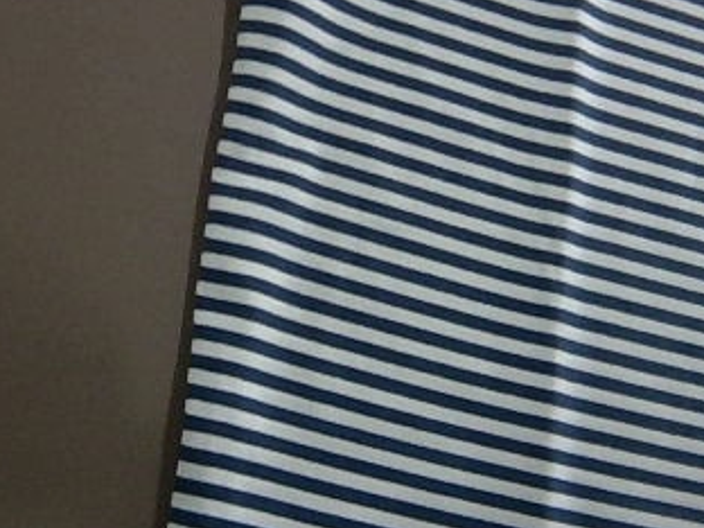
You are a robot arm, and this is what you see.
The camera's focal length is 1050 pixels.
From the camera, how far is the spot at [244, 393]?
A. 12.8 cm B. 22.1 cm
B.
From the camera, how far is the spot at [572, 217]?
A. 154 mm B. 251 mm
B.
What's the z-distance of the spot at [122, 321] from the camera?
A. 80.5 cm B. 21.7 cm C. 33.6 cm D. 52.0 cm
B.
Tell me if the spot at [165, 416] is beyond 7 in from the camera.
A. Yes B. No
A.
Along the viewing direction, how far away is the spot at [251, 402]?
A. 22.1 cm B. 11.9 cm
A.
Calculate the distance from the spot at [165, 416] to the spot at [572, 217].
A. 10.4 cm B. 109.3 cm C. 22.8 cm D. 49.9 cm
A.
